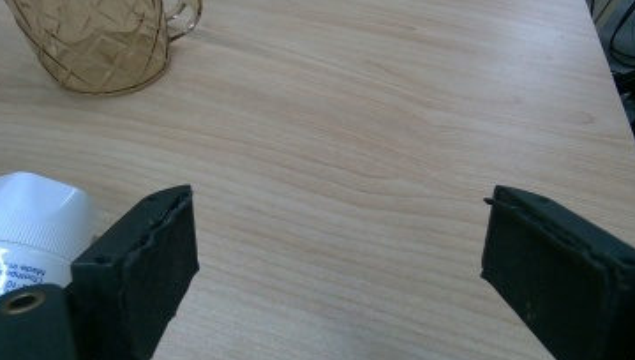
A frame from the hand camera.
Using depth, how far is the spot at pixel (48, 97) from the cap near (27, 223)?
12.3 centimeters.
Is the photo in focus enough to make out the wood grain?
Yes, the grain is visible
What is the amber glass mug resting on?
The mug is resting on a light wooden table.
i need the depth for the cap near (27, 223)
11.4 centimeters.
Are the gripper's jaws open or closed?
Open
